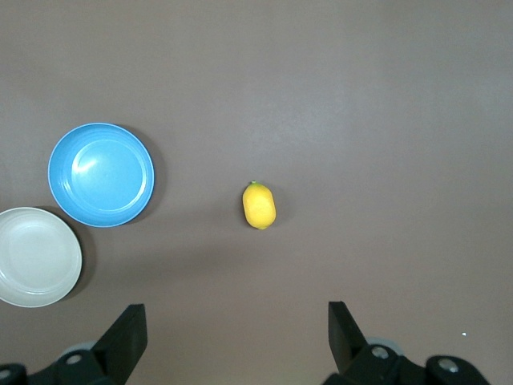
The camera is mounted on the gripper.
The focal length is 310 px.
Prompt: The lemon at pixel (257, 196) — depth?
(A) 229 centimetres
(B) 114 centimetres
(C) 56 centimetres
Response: (C)

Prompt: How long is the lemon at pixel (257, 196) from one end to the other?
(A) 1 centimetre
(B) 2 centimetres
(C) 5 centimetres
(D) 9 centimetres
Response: (D)

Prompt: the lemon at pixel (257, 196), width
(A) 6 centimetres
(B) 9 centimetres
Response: (A)

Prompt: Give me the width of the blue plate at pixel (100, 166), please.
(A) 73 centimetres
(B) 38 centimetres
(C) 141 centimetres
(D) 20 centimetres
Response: (D)

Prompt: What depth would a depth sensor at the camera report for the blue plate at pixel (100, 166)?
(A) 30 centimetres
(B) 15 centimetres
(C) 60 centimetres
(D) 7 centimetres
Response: (C)

